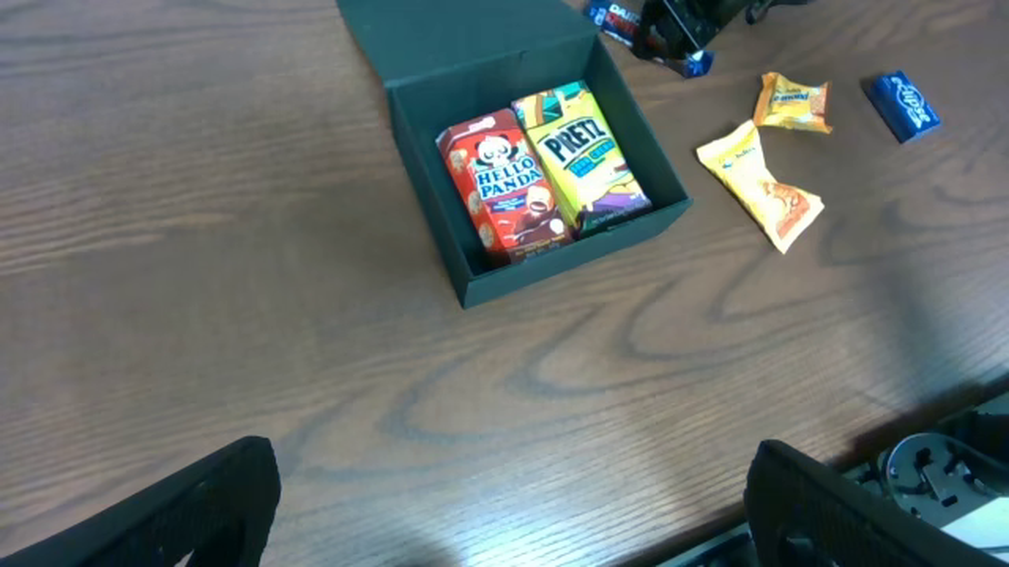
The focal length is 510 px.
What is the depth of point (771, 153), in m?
0.538
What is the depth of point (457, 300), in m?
0.451
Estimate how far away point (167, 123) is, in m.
0.468
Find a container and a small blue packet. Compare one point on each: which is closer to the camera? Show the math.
Container: at (576, 252), depth ≈ 41.6 cm
Small blue packet: at (905, 103), depth ≈ 55.0 cm
Depths: 41.6 < 55.0
Closer to the camera: container
